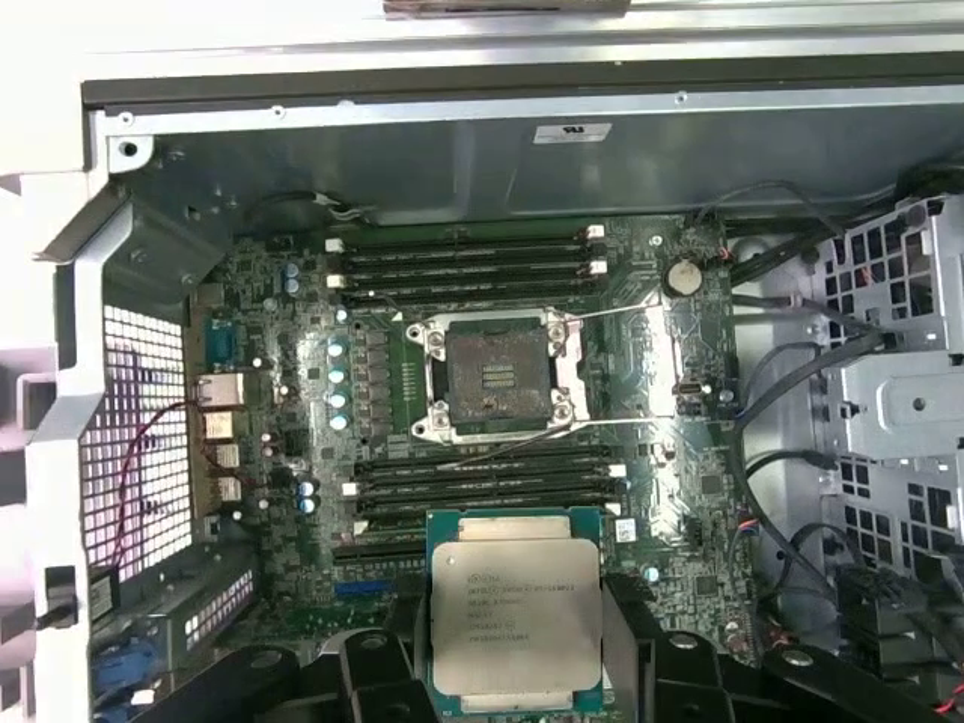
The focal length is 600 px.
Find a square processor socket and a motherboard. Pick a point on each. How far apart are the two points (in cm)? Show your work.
Square processor socket: pixel (503, 383), depth ≈ 34.7 cm
Motherboard: pixel (410, 372), depth ≈ 34.8 cm
Difference in the image plane ≈ 5.5 cm
Depth difference = 34.8 − 34.7 = 0.1 cm
Distance = √(difference in the image plane² + depth difference²) = √(5.5² + 0.1²) = 5.5 cm
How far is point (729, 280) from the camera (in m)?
0.360
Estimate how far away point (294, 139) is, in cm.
21.6
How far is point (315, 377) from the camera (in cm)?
34.5
